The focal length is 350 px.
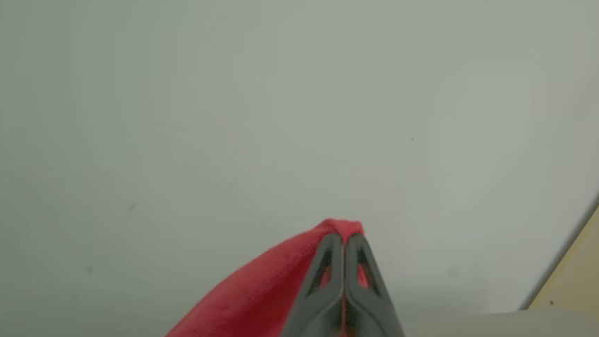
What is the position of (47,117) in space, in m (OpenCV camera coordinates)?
(-0.244, -0.047, 0.371)

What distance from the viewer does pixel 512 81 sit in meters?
0.535

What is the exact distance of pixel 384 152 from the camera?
0.513 metres

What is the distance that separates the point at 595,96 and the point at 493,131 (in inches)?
9.22

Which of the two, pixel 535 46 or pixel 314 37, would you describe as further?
pixel 535 46

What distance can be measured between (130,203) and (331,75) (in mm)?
286

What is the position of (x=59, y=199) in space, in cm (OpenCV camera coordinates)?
(-25.8, 3.5, 39.8)

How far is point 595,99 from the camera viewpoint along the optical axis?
59.0 centimetres

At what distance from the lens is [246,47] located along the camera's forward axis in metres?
0.405

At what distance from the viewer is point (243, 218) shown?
1.568 feet

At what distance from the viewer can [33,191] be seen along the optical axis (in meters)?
0.387

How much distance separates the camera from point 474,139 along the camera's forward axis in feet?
1.833

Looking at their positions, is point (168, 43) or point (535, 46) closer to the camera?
point (168, 43)

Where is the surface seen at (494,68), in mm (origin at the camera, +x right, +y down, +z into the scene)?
(302, -157, 518)

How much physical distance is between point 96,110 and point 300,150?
225mm

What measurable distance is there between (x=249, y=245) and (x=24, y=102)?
285 millimetres

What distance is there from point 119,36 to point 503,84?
526 mm

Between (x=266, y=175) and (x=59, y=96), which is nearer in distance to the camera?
(x=59, y=96)

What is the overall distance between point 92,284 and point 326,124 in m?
0.359

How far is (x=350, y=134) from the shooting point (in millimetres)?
483

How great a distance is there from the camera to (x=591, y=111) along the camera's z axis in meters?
0.598

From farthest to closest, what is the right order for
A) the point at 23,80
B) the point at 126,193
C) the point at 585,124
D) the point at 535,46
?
1. the point at 585,124
2. the point at 535,46
3. the point at 126,193
4. the point at 23,80

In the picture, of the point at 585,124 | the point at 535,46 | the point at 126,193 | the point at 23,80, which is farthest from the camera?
the point at 585,124
